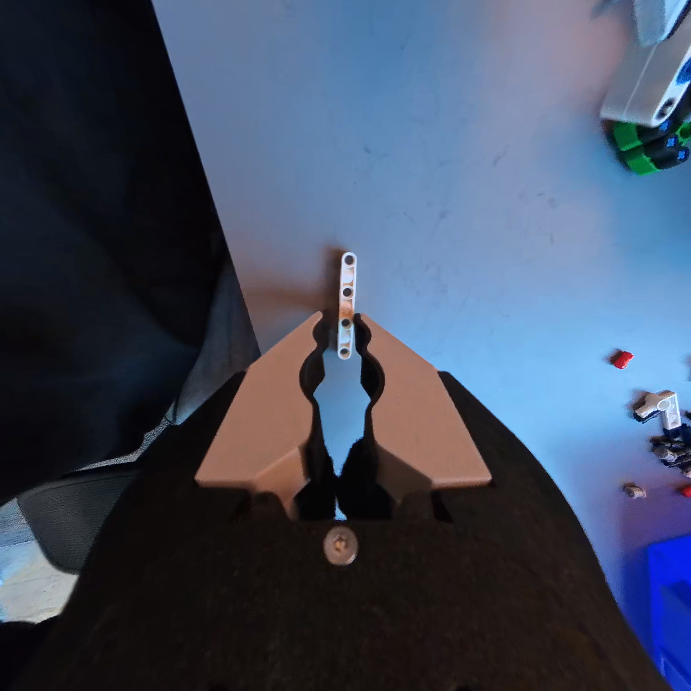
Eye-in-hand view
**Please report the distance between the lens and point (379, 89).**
133 mm, roughly.

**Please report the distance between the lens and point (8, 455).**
155 mm, roughly.

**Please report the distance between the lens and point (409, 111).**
136 mm, roughly.

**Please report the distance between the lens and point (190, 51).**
127 mm, roughly.

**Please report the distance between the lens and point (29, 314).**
143 mm, roughly.

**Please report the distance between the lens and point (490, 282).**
158 mm, roughly.

